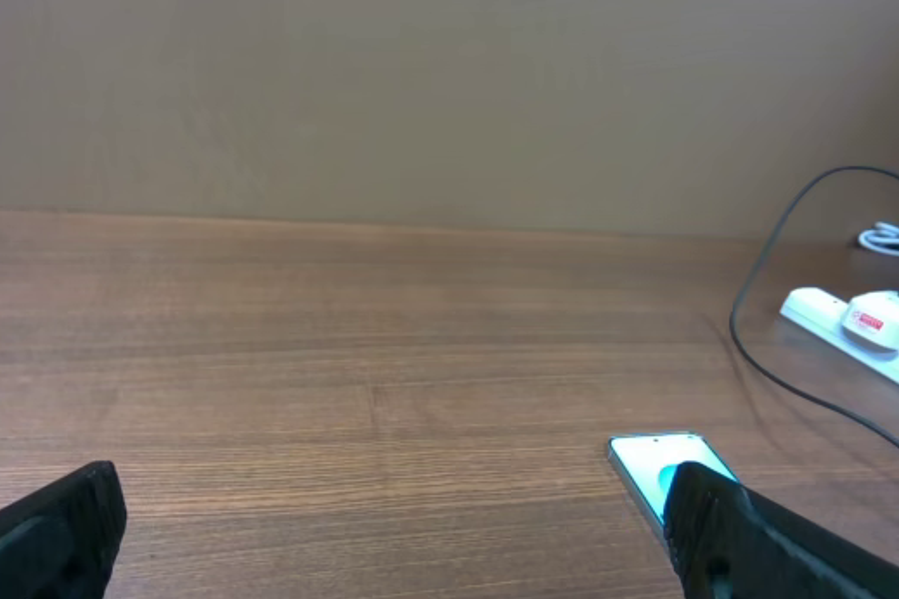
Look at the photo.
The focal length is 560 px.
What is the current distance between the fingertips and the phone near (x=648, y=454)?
around 30.1cm
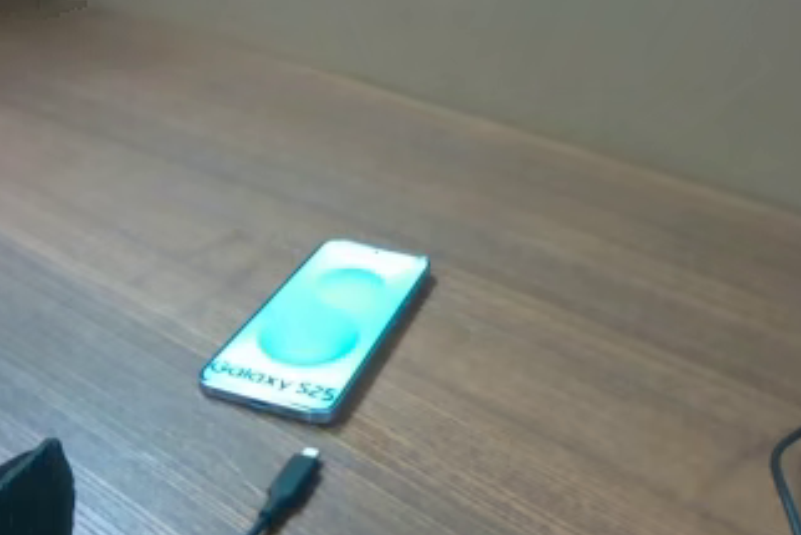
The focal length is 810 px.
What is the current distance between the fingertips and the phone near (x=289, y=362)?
around 30.2cm
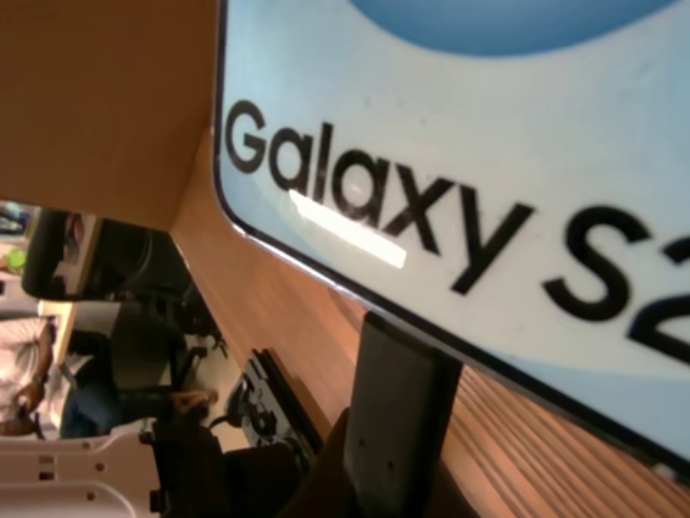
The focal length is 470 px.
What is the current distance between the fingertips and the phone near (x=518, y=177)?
around 7.2cm
